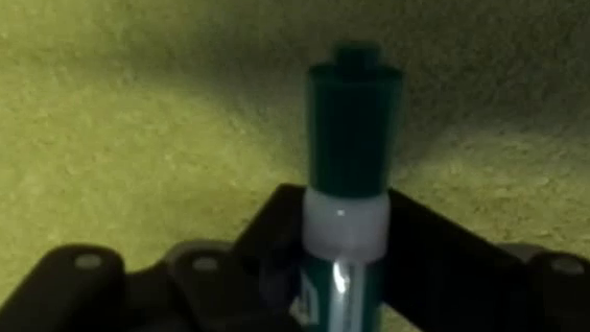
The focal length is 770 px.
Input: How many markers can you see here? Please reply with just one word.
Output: One
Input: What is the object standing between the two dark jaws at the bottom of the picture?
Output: It is a marker with a dark green cap.
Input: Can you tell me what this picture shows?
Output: A black robotic gripper is holding an upright marker with a dark green cap in front of a rough, yellowish surface.
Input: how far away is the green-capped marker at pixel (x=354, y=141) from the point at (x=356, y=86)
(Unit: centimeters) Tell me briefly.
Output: My estimate is 1.1cm.
